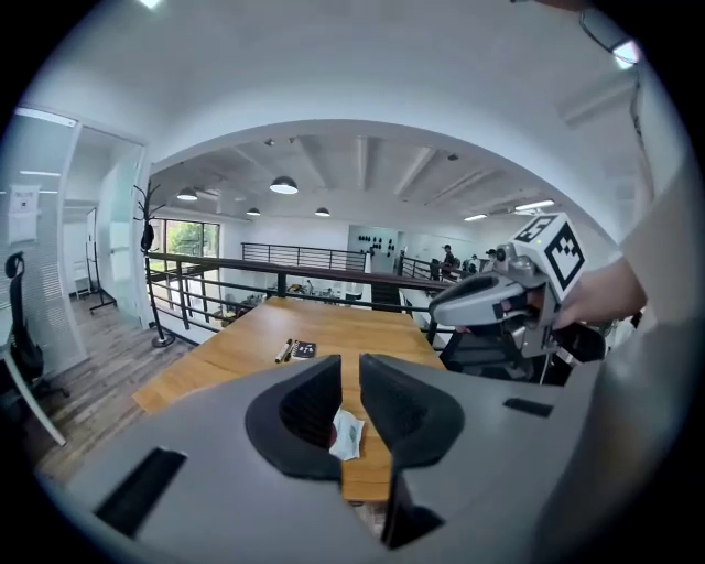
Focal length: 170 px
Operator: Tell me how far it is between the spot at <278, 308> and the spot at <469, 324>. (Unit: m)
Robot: approx 1.011 m
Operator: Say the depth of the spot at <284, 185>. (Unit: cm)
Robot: 265.5 cm or so.
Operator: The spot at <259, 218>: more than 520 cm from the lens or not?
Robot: Yep.
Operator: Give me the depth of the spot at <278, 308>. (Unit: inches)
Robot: It's about 38.1 in away.
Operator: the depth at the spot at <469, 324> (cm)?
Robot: I'd estimate 15.8 cm.
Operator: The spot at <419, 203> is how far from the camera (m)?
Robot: It's 6.150 m away.
